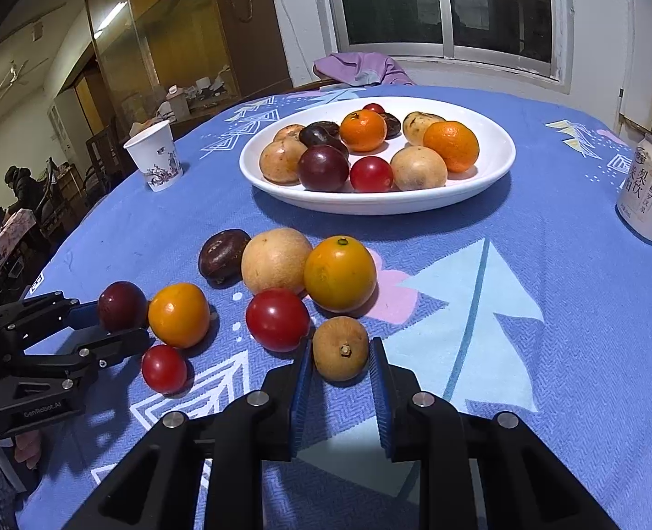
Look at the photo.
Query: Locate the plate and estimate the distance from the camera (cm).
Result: column 486, row 177, 15.3 cm
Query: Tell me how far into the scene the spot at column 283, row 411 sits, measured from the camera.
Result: 7.3 cm.
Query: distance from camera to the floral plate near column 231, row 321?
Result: No floral plate in view, so I can't say.
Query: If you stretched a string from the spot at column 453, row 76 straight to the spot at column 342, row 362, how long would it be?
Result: The distance is about 135.3 cm.
